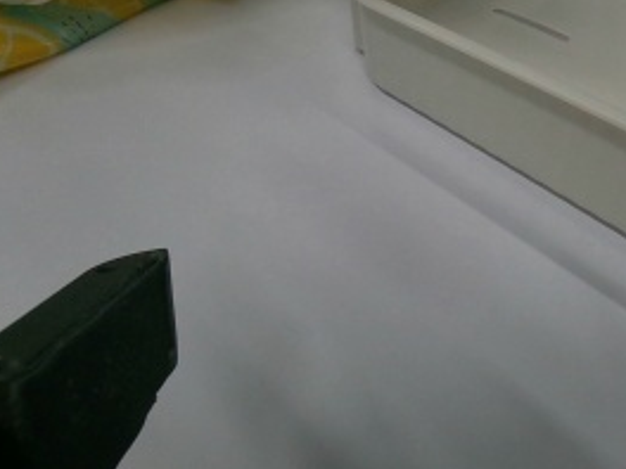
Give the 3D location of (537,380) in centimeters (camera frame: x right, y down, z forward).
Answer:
(5.4, 3.5, 11.9)

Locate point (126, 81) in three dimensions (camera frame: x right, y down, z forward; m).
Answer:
(-0.071, -0.059, 0.208)

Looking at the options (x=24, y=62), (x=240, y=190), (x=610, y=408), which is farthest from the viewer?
(x=24, y=62)

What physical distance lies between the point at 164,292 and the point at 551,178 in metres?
0.12

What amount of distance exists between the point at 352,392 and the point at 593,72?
0.14 meters

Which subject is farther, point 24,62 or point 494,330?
point 24,62

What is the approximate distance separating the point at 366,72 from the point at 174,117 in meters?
0.07

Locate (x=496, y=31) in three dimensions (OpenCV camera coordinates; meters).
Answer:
(0.073, -0.081, 0.197)

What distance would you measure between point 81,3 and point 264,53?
0.08 metres

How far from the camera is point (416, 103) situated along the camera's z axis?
0.17 meters

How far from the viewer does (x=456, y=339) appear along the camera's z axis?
0.422ft

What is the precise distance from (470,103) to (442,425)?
3.61 inches

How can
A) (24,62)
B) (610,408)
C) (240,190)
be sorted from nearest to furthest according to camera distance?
(610,408), (240,190), (24,62)

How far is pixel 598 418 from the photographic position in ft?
0.37

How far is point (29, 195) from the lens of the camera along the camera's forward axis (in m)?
0.18

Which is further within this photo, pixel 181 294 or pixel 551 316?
pixel 181 294

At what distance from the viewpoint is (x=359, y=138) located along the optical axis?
0.17 meters

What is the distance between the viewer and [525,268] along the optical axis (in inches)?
5.37

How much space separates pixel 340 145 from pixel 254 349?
0.242ft

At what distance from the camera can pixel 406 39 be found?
6.03 inches

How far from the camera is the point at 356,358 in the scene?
13.0 centimetres

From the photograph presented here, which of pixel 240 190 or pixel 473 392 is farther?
pixel 240 190

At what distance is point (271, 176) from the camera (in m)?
0.17
